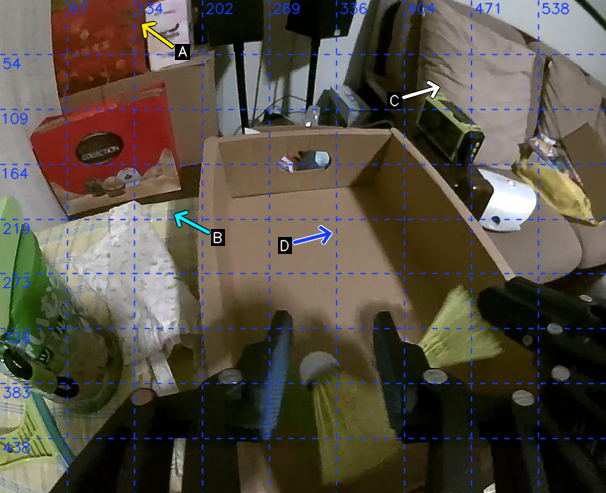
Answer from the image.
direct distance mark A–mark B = 47.4 cm
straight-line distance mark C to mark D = 67.2 cm
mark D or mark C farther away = mark C
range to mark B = 35.4 cm
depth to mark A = 43.9 cm
